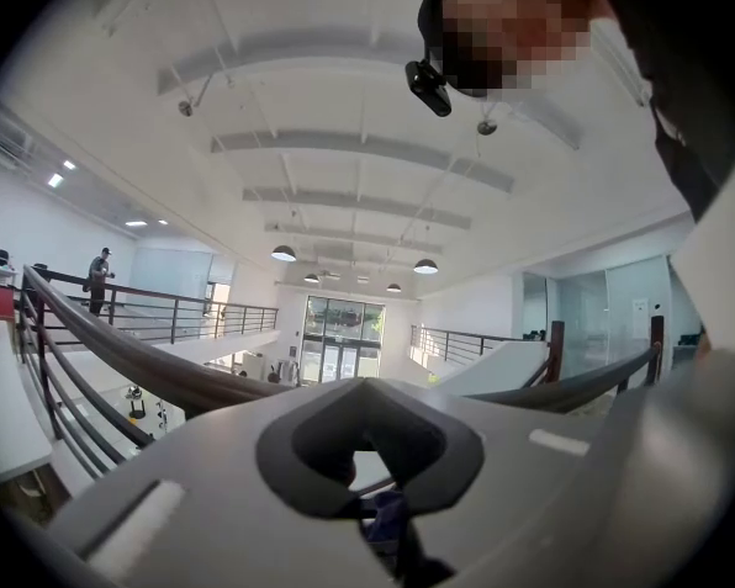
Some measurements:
Q: Check whether the surface at column 284, row 265 lies at a greater depth than the surface at column 419, row 144.
Options: No | Yes
A: Yes
Q: Check which of the surface at column 379, row 345 and the surface at column 435, row 339 is farther from the camera.
Options: the surface at column 379, row 345 | the surface at column 435, row 339
A: the surface at column 379, row 345
Q: What depth does the camera see the surface at column 258, row 327 at?
Options: 5.73m | 3.96m
A: 5.73m
Q: i need the depth for the surface at column 306, row 234
Options: 7.46m | 11.70m | 3.03m | 4.75m
A: 4.75m
Q: what depth is the surface at column 445, row 137 at
Options: 1.25m | 3.13m | 0.79m | 1.98m
A: 1.98m
Q: What's the 3D distance the surface at column 258, row 327 to the surface at column 445, row 137?
Options: 6.87m | 10.13m
A: 6.87m
Q: Length of the straight line joining the surface at column 379, row 345 and the surface at column 306, row 234?
Options: 1.07m | 2.29m | 10.49m | 4.90m
A: 4.90m
